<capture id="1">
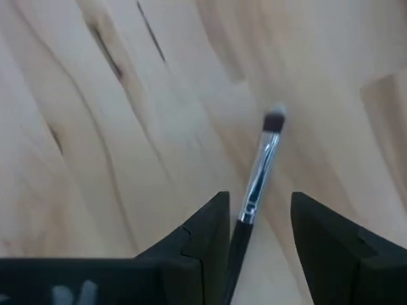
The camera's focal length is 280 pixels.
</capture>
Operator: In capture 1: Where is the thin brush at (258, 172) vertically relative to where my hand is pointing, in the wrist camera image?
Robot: up: 0.4 cm
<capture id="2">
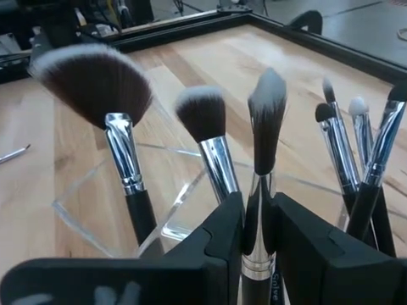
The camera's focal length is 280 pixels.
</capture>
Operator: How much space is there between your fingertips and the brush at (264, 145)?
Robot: roughly 3.2 cm
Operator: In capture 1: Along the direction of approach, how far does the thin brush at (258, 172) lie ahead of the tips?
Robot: roughly 1.8 cm
